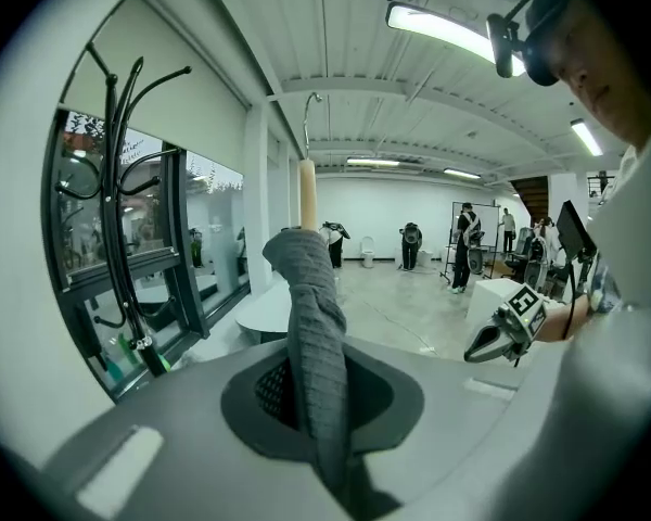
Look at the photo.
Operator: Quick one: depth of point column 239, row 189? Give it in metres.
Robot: 1.558
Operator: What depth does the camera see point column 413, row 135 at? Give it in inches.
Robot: 95.8
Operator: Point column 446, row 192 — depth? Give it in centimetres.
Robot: 403.9
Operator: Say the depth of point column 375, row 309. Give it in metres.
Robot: 2.253
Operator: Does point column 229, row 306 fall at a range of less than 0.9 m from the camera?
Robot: nope
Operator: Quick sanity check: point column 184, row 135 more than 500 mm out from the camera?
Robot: yep
